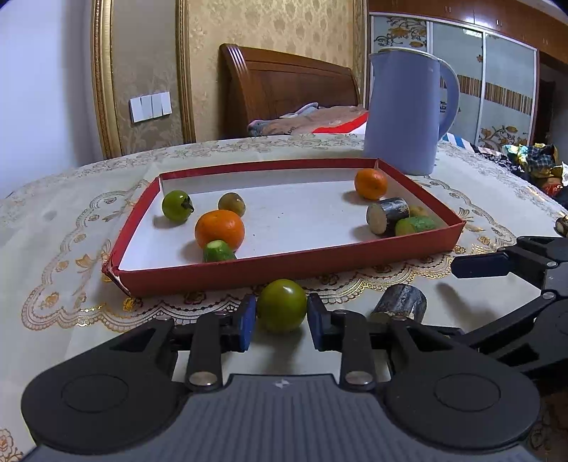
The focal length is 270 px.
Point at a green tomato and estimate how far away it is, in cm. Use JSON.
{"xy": [280, 305], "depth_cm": 14.6}
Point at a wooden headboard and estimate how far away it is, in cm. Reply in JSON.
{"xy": [269, 84], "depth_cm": 123.6}
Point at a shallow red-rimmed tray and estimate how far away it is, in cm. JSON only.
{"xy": [306, 226], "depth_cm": 27.3}
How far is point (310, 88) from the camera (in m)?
1.585
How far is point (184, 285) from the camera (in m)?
0.181
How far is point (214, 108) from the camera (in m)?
1.109
